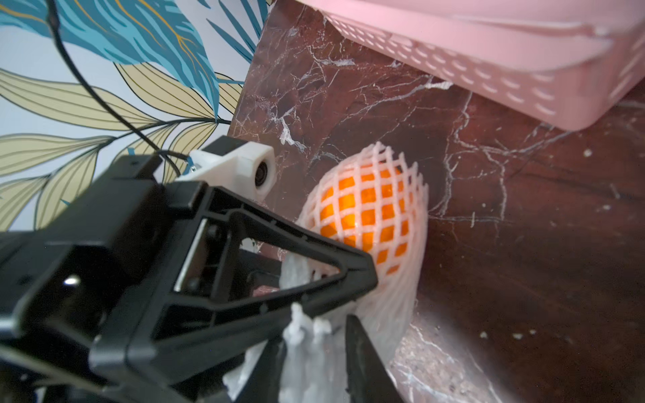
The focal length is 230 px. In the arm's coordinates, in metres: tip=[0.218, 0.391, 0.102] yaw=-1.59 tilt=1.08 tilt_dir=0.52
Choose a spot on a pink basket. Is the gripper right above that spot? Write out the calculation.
Pink basket: pixel (552, 57)
Spot straight below the gripper: (318, 327)
Gap right in the image ≈ 0.091 m
Gap up in the image ≈ 0.072 m
Image right, in the arm's axes = (cos(yaw), sin(yaw)) = (cos(-1.59), sin(-1.59)) = (-0.019, -1.000)
Image up, in the arm's axes = (-sin(yaw), cos(yaw)) = (1.000, -0.019)
Move = gap right · image right + gap up · image up = 0.091 · (-0.019, -1.000) + 0.072 · (1.000, -0.019) = (0.070, -0.092) m
Goal = tip + move = (0.218, 0.391) + (0.070, -0.092) = (0.288, 0.299) m
Distance to move = √(0.070² + (-0.092)²) = 0.116 m
Lined up (within 0.02 m)? 0.116 ≥ 0.02, so no
